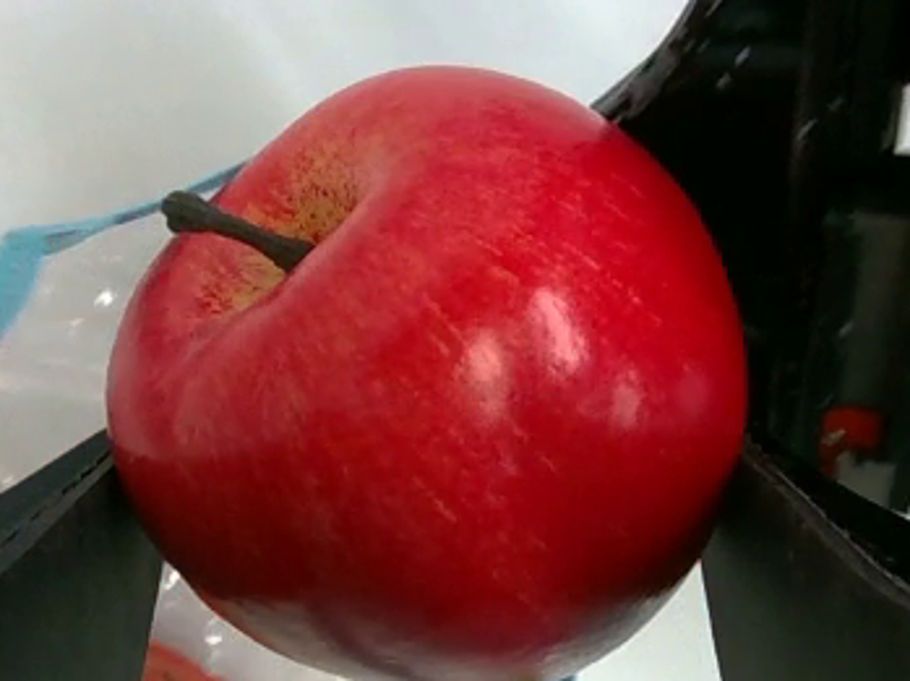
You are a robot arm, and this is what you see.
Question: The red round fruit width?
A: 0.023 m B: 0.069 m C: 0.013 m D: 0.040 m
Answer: B

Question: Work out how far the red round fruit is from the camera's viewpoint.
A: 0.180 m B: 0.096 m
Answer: B

